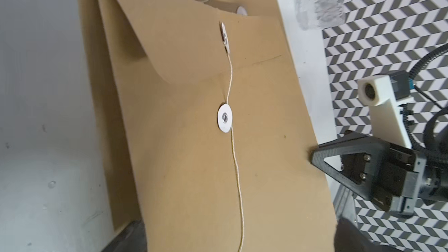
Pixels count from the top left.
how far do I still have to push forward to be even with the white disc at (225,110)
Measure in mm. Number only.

99

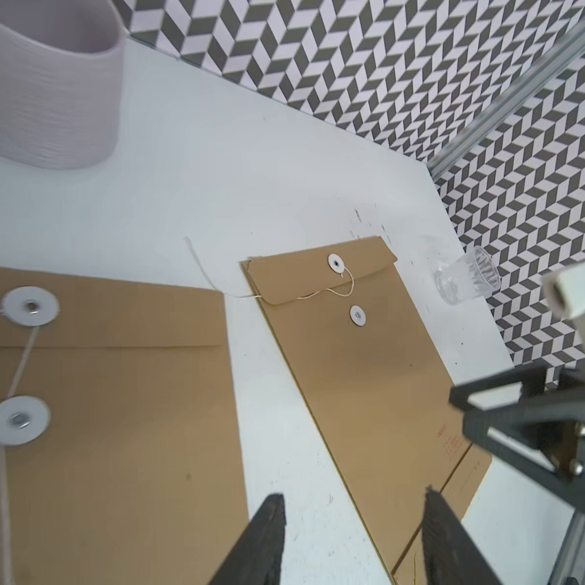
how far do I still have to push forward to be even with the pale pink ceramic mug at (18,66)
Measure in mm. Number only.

156

